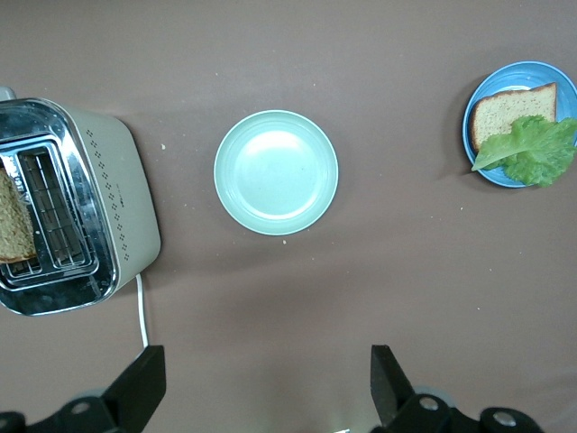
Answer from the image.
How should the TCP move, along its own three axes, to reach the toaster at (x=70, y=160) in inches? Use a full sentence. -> I can touch the toaster at (x=70, y=160) with my fingertips by moving 9.4 inches to the left, 4.3 inches up and 9.3 inches forward.
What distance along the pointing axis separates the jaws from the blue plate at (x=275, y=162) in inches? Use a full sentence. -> For the fingertips to be even with the blue plate at (x=275, y=162), the arm must advance 16.6 inches.
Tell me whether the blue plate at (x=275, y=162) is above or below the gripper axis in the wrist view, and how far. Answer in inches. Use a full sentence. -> On the wrist cam picture, the blue plate at (x=275, y=162) is away from where the fingers aim, vertically, by 4.7 inches up.
